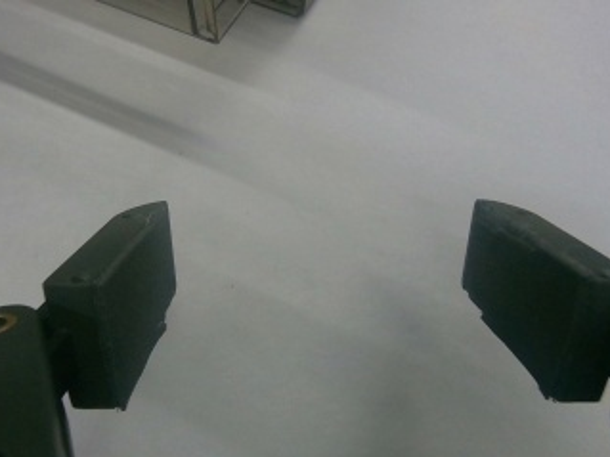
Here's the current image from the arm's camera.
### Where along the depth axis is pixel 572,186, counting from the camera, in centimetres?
15.5 centimetres.

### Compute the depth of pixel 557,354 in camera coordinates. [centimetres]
7.4 centimetres.

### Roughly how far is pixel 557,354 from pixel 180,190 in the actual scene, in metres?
0.110 metres.

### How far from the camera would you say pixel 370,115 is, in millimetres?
160 millimetres.

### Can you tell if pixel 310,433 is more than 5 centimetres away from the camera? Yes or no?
Yes.

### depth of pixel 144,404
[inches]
4.1 inches.

